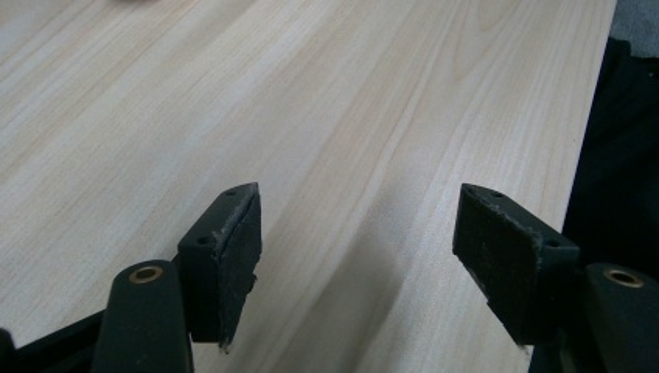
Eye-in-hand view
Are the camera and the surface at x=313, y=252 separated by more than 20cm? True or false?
false
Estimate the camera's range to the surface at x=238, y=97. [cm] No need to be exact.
14cm
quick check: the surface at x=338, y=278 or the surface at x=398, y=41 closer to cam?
the surface at x=338, y=278
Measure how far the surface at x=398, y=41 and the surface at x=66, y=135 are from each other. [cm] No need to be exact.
15cm
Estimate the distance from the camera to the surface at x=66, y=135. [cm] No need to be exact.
12cm
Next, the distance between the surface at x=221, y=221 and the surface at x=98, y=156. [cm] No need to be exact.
8cm
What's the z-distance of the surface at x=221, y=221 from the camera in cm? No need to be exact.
7cm
